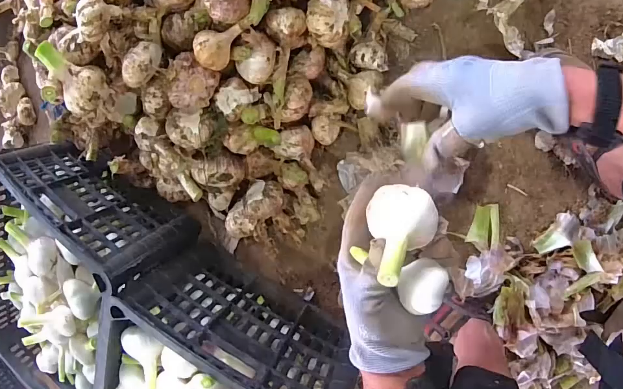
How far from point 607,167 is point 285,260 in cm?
44.6

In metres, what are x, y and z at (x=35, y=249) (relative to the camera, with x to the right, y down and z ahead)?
(-0.396, 0.090, 0.465)

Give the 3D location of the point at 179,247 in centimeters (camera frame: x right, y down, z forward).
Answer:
(-19.2, 7.9, 55.3)

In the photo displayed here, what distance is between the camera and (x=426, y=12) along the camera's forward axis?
17.64 inches

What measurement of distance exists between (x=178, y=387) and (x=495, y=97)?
0.44 meters

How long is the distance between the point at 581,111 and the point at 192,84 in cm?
36.6

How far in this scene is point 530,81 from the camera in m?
0.23

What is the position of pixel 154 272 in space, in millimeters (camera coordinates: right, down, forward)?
(-204, 104, 482)

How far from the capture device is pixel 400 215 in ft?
0.90

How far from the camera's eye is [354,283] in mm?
306

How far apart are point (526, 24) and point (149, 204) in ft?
1.98

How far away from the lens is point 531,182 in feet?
1.53

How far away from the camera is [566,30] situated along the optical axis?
404mm

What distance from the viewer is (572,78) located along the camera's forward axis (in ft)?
0.73

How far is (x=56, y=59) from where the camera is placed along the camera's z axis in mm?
351

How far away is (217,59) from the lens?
379 millimetres
